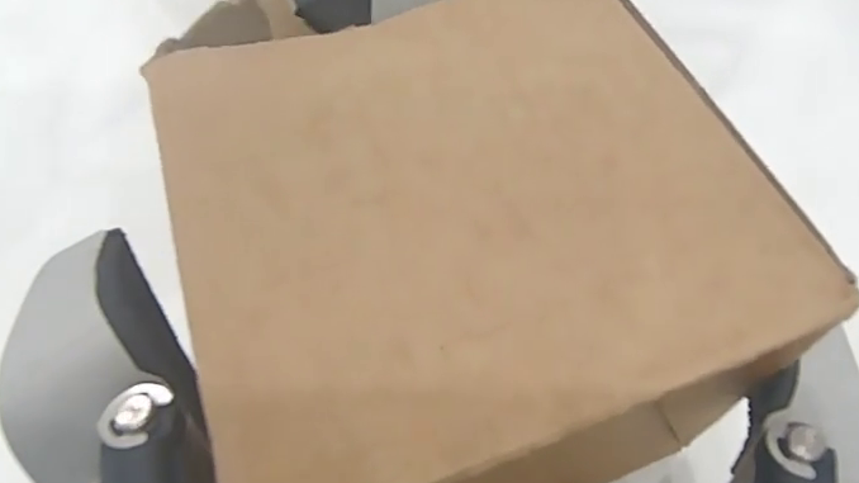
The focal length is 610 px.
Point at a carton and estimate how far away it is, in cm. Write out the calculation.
Position in the image: (489, 228)
Edge pixels: (191, 339), (793, 203)
Span in the image = √((793 - 191)² + (339 - 203)²) = 617 px
True span ≈ 8.5 cm
Distance from the camera = focal length · true span / span in the image = 610 · 8.5 / 617 = 8.4 cm
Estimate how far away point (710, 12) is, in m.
0.233
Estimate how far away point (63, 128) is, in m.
0.196
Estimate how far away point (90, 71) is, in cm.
21.0
